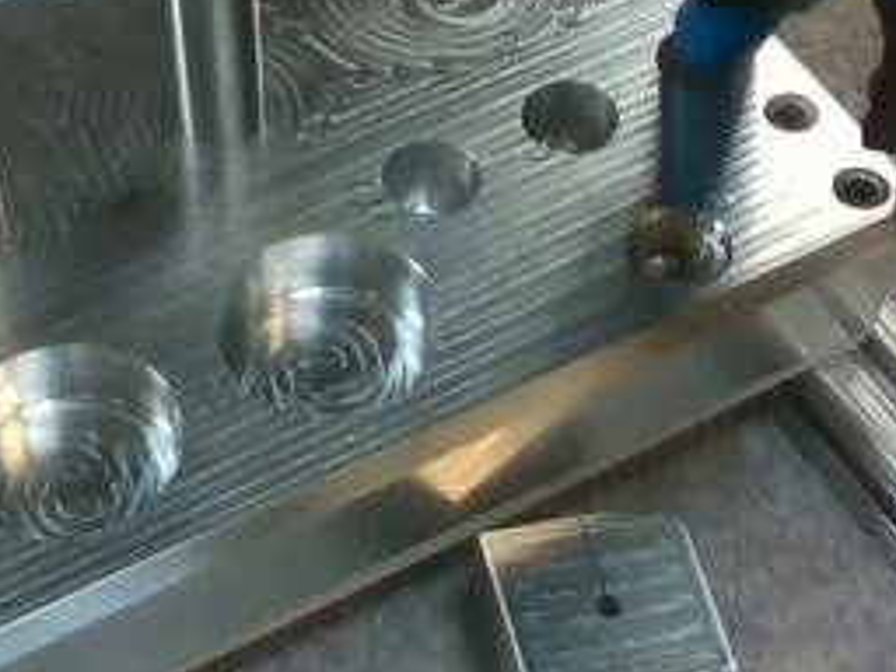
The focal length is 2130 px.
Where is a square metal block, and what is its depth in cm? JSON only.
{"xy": [614, 663], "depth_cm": 37.5}
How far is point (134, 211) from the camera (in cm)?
39.7
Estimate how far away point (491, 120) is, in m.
0.408
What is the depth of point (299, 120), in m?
0.409
